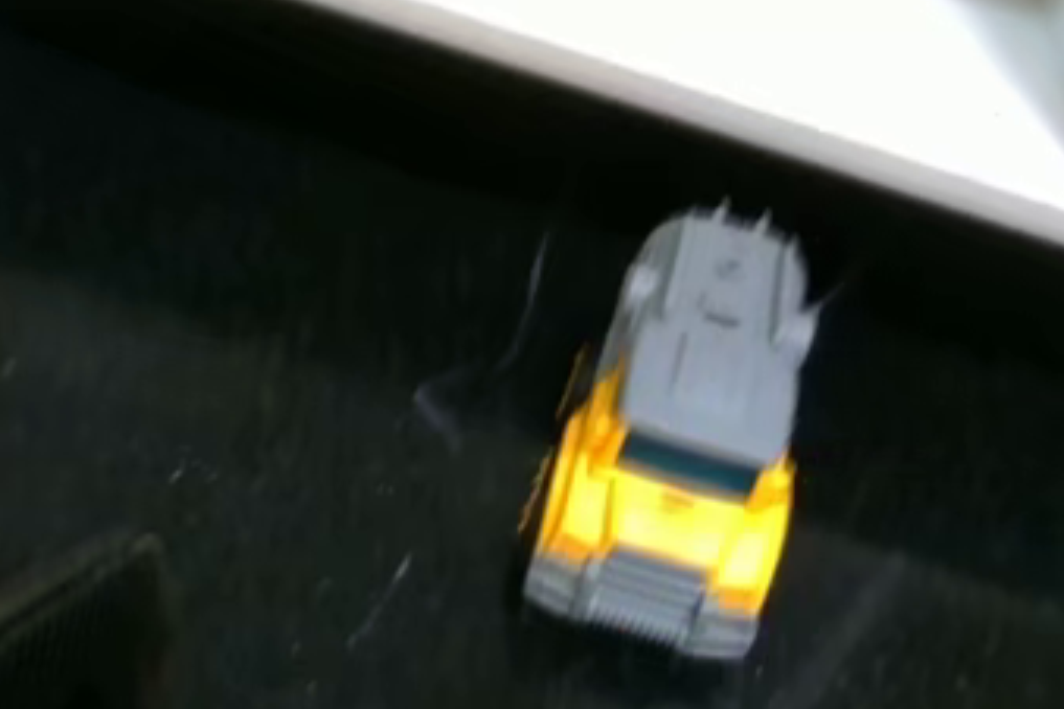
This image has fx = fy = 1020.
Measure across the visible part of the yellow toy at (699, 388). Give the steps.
True size ~ 10.9 cm
Edges: (623, 629), (751, 228)
Size in pixels = sqrt((751 - 623)**2 + (629 - 228)**2) = 421 px
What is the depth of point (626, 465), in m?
0.24
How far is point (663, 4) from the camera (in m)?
0.33
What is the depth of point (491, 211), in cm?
38.4
